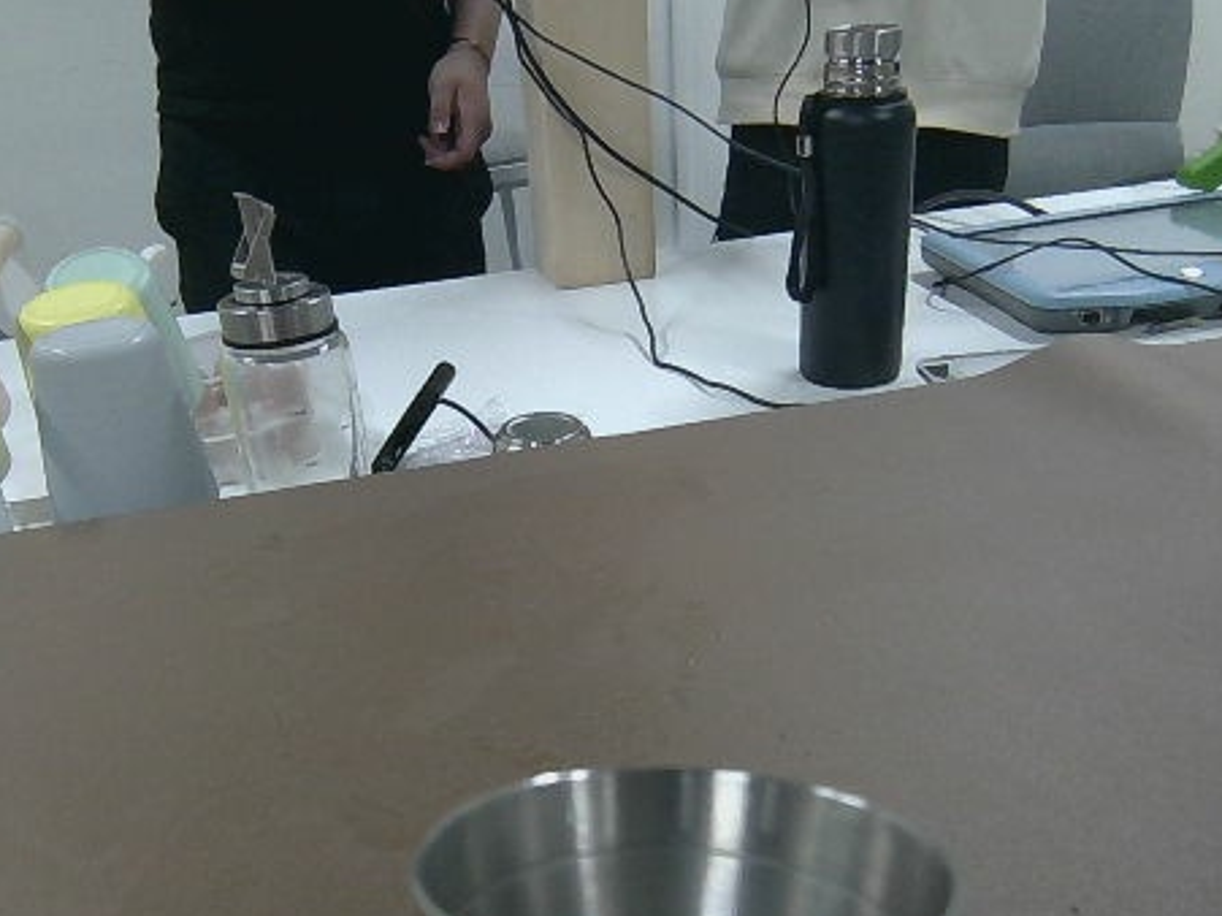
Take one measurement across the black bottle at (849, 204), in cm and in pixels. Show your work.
Actual span: about 6.9 cm
Endpoints: (799, 202), (908, 208)
Apparent span = sqrt((908 - 799)^2 + (208 - 202)^2) = 109 px
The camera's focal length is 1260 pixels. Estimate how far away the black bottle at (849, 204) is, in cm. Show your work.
Depth = focal length * actual span / apparent span = 1260 * 6.9 / 109 = 79.8 cm
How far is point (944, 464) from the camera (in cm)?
50.6
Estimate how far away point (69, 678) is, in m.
0.410
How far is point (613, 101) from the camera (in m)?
1.059
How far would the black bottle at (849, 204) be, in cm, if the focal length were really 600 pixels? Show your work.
Depth = focal length * actual span / apparent span = 600 * 6.9 / 109 = 38.0 cm
